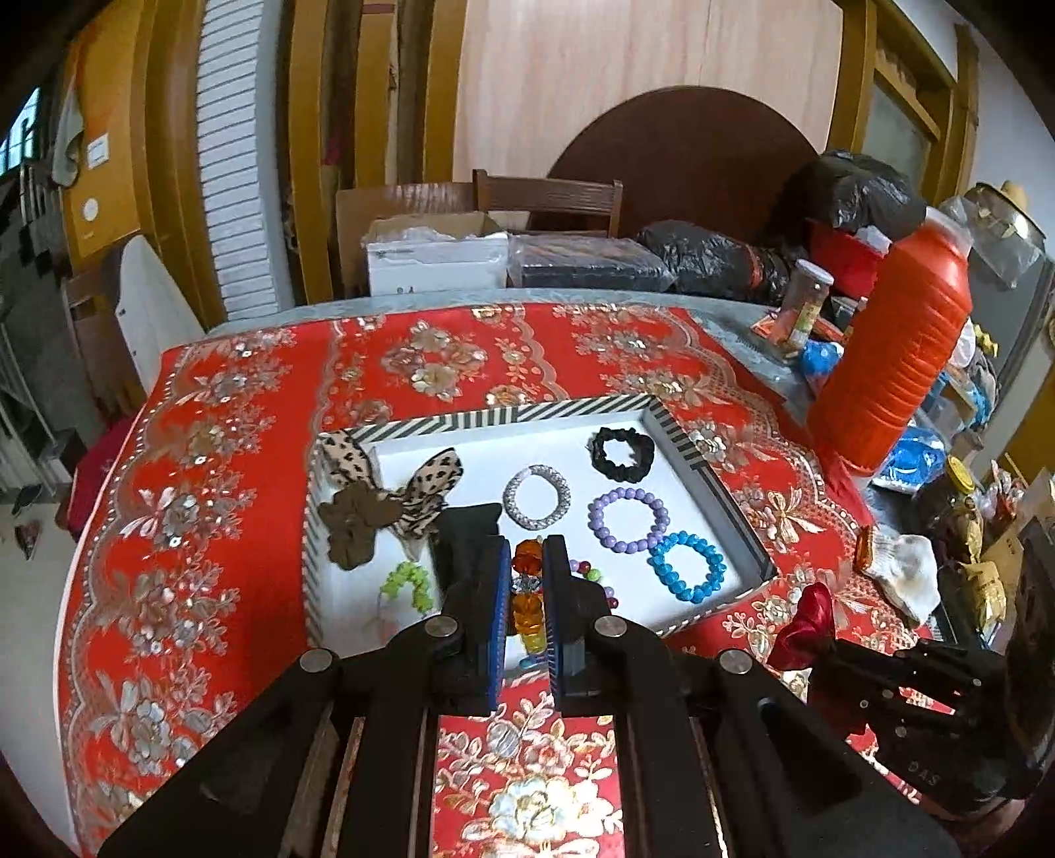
Query: Planning a pinch grasp: is the black scrunchie narrower than the 5 inches finger gap? Answer yes or no.
Result: Yes
Query: Between the tall orange jug at [866, 377] and the black scrunchie at [643, 445], what's the distance?
Result: 10.8 inches
Query: Tell me how far into the scene the tall orange jug sits, measured from the camera.
Result: 12.8 inches
Query: Which one is more in the foreground, the black scrunchie or the leopard-print bow?
Result: The leopard-print bow
